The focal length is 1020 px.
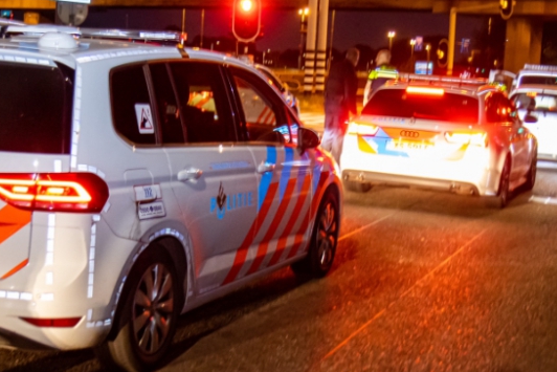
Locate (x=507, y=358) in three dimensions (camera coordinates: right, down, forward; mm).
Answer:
(1362, 1030, 6314)

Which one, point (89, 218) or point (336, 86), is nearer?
point (89, 218)

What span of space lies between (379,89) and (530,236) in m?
2.87

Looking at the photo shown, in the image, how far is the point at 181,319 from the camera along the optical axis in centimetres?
658

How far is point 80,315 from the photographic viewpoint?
15.4 feet

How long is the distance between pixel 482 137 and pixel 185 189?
747 centimetres

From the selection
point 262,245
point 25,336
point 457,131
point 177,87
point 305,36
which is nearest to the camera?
point 25,336

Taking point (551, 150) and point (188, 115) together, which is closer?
point (188, 115)

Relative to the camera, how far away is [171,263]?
5425 mm

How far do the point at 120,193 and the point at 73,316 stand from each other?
62 cm

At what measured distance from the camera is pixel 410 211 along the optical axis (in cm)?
1246

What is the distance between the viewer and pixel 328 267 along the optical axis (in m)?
8.21

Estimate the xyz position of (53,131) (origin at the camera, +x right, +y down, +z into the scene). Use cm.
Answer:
(-102, -25, 458)

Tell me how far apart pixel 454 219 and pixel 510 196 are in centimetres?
210

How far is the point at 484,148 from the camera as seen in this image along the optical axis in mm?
12307

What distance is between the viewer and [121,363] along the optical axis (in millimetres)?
5178

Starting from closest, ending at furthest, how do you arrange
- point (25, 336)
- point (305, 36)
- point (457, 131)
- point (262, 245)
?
point (25, 336)
point (262, 245)
point (457, 131)
point (305, 36)

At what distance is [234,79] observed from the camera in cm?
641

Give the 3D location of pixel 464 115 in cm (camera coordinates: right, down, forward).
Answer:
(224, -86, 1254)

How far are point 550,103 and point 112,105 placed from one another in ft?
50.2

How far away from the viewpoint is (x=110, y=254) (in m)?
4.78

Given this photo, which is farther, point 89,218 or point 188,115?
point 188,115

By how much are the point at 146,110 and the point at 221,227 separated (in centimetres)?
100
